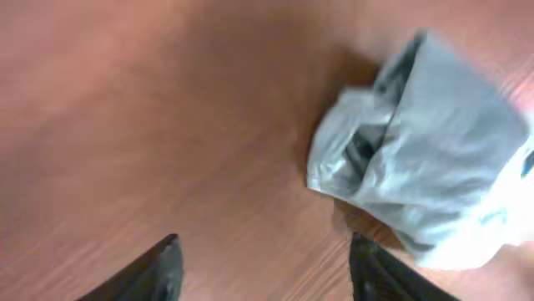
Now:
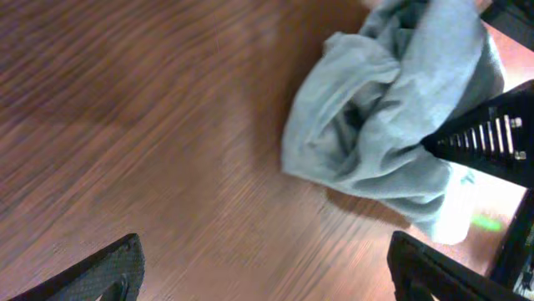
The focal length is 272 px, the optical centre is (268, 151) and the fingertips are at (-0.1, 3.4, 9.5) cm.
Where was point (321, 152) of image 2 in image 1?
[338, 175]
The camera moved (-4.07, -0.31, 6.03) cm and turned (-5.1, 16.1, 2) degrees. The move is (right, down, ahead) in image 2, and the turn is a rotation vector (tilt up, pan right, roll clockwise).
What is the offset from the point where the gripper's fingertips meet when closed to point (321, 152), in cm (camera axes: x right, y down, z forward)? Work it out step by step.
Same point in image 1: (338, 175)
Lens distortion: small
Without the rotation = (338, 175) rotated by (5.1, -16.1, -2) degrees = (260, 149)
Disparity in x = 260 − 321 = -61 px
Pixels from centre = 260 − 268 = -8 px
Depth = (focal length × move right − pixels from centre × move ahead) ÷ disparity = (272 × (-4.07) − (-8) × 6.03) ÷ (-61) = (-1107.04 − (-48.24)) ÷ (-61) = -1058.8 ÷ (-61) = 17.4 cm
Right of the camera = (x − centre x) × depth ÷ focal length = (321 − 268) × 17.4 ÷ 272 = 3.4 cm
Down from the camera = (y − centre y) × depth ÷ focal length = (152 − 151) × 17.4 ÷ 272 = 0.1 cm
From the fingertips = (right, down, depth) − fingertips = (3.4, 0.1, 17.4) − (-0.1, 3.4, 9.5) = (3.5, -3.3, 7.9) cm
Between the fingers? no
